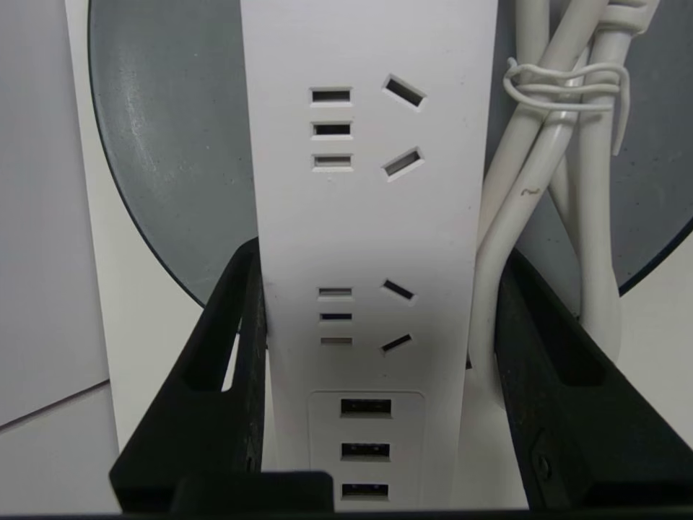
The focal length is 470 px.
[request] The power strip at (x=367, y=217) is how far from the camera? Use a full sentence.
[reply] The power strip at (x=367, y=217) lies at roughly 9.8 cm from the camera.
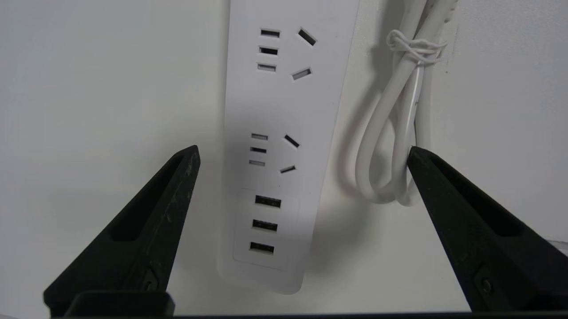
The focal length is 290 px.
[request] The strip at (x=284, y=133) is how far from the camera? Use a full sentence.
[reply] The strip at (x=284, y=133) lies at roughly 12.4 cm from the camera.
